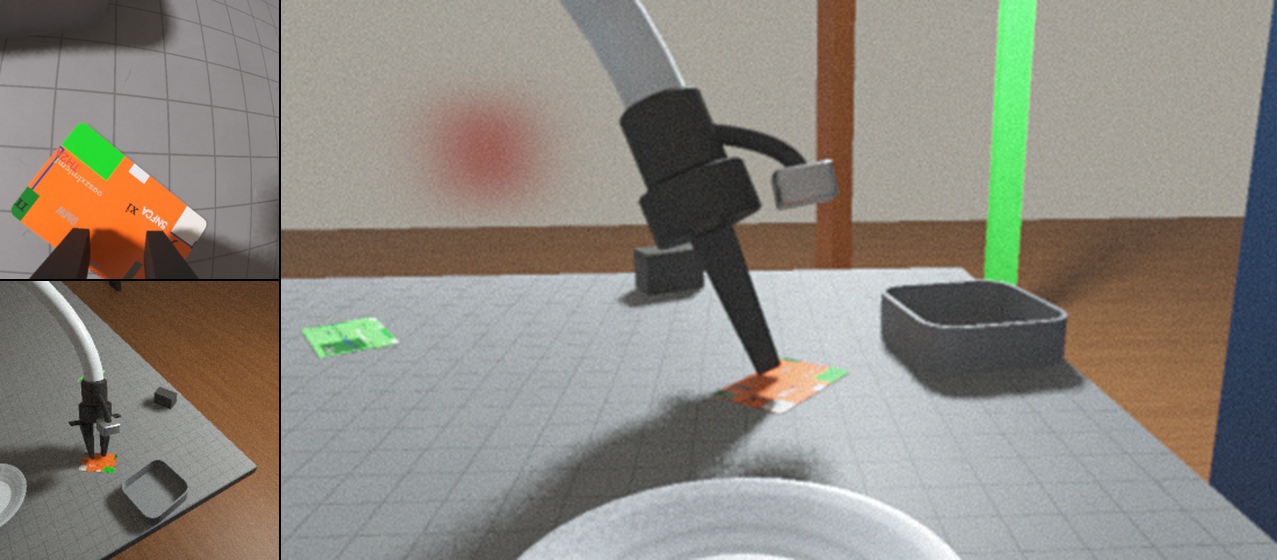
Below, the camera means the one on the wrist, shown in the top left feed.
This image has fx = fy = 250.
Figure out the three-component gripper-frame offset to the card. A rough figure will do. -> To get to the card: 6 millimetres left, 13 millimetres up and 13 millimetres forward.
